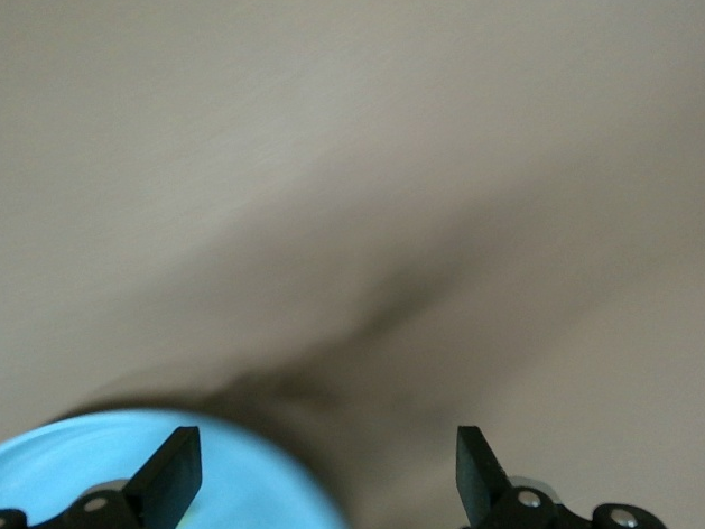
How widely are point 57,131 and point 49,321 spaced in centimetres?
8.4

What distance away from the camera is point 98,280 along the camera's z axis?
0.644 ft

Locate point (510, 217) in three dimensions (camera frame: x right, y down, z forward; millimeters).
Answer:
(77, -23, 212)

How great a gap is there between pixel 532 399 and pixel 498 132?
0.454ft

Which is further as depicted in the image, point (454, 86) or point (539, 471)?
point (539, 471)

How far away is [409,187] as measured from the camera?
0.671 ft

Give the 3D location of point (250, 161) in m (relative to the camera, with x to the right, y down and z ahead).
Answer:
(-0.046, -0.046, 0.196)

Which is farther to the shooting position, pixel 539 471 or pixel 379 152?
pixel 539 471

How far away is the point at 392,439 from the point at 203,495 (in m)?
0.10

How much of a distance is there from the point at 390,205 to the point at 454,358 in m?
0.08

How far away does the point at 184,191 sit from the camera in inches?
7.67

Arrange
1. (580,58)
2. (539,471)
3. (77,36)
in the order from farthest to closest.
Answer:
1. (539,471)
2. (580,58)
3. (77,36)

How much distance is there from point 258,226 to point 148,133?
0.202 feet

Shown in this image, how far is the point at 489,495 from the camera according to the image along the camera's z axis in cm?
11.2

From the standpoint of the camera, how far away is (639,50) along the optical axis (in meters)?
0.21

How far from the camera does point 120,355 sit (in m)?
0.20

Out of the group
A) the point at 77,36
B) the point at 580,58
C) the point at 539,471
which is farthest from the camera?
the point at 539,471

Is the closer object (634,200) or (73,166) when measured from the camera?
(73,166)

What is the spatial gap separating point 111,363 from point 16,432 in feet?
0.18

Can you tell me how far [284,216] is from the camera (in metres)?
0.20

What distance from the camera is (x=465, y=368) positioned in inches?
8.68

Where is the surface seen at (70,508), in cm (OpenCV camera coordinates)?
(-6.7, 5.8, 10.2)

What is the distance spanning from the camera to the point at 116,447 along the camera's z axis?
19.9cm
